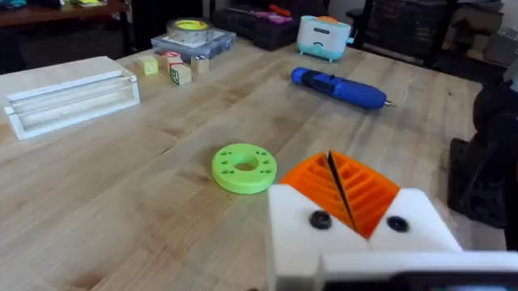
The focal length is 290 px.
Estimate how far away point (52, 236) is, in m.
0.304
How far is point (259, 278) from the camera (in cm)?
29.3
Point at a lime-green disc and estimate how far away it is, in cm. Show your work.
Pixel: (244, 162)
Opposite edges: (212, 168), (276, 168)
Apparent size = 276 - 212 = 64 px
Real size ~ 8.5 cm
Depth = focal length * real size / apparent size = 290 * 8.5 / 64 = 38.5 cm
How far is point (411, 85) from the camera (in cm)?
73.8
